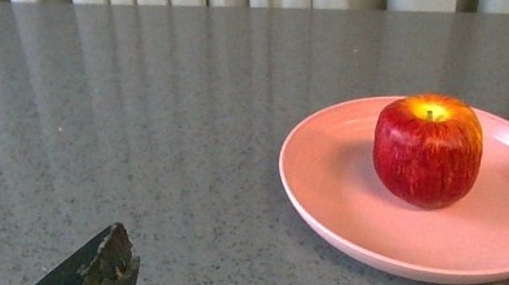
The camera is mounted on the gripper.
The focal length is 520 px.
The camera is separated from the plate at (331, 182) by 36.1 cm.
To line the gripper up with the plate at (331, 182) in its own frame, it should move 1.9 cm to the right and 14.7 cm down.
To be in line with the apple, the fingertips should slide 7.1 cm to the right.
